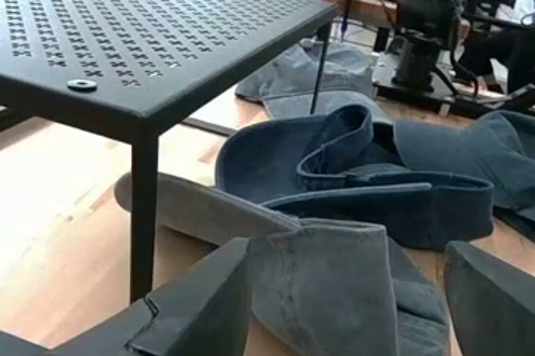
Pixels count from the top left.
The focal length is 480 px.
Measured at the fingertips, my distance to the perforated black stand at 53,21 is twenty-two centimetres.
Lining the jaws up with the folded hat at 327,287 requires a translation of zero centimetres left and eight centimetres down.
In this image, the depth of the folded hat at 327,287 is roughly twenty-five centimetres.
